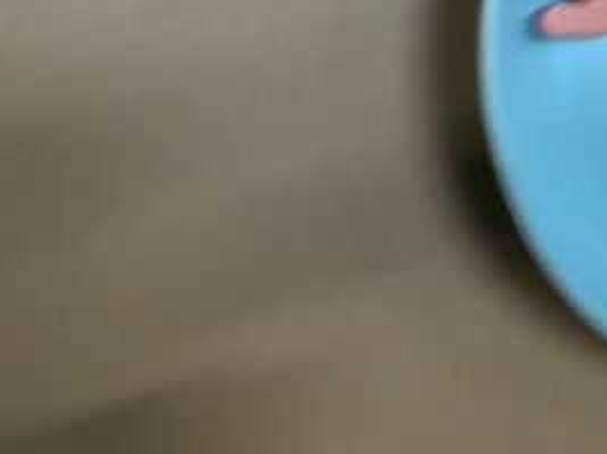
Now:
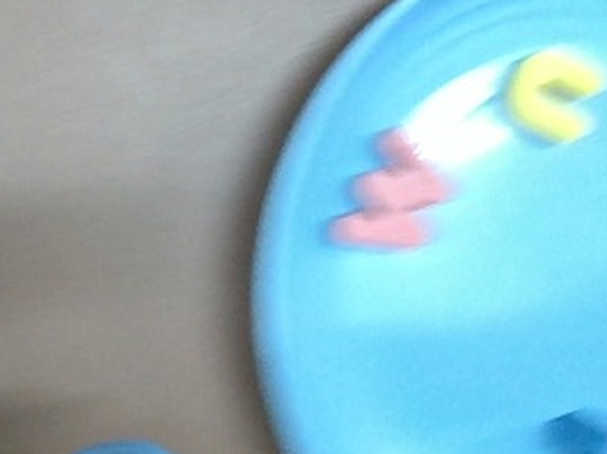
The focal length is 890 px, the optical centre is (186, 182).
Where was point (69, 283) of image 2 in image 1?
[273, 130]
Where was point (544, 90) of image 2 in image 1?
out of view
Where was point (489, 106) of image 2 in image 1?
out of view
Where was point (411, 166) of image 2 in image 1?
out of view
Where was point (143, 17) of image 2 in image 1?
out of view
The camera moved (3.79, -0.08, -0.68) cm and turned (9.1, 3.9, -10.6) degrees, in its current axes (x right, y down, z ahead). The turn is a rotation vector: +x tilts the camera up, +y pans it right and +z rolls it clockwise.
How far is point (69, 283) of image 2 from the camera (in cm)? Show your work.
Same point in image 1: (273, 130)
Lens distortion: small
Without the rotation = (273, 130) rotated by (-9.1, -3.9, 10.6) degrees = (208, 282)
Parallax in x = 208 − 69 = 139 px
Pixels from centre = 208 − 186 = 22 px
Depth = (focal length × move right − pixels from centre × move ahead) ÷ parallax = (890 × 3.79 − 22 × (-0.68)) ÷ 139 = (3373.1 − (-14.96)) ÷ 139 = 3388.06 ÷ 139 = 24.4 cm
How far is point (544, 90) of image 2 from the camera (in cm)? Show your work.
Same point in image 1: out of view, so can't triangulate
Depth by eye ≈ 25.4 cm
